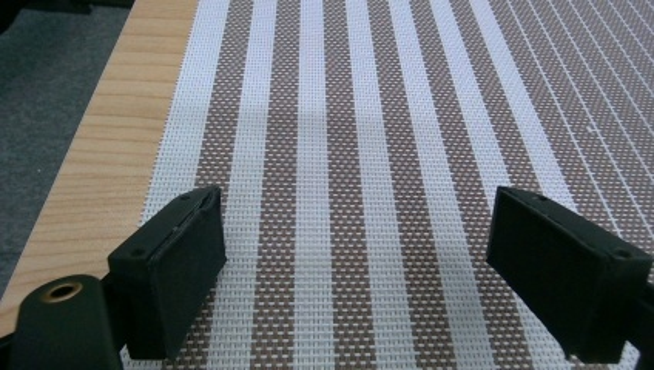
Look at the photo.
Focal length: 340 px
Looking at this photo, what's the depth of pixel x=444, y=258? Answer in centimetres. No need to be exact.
About 11 centimetres.
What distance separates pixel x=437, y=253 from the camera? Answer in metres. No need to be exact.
Depth: 0.11 metres.
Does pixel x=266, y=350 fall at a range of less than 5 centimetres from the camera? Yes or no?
No.
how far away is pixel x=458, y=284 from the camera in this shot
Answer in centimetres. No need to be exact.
The depth is 10 centimetres.
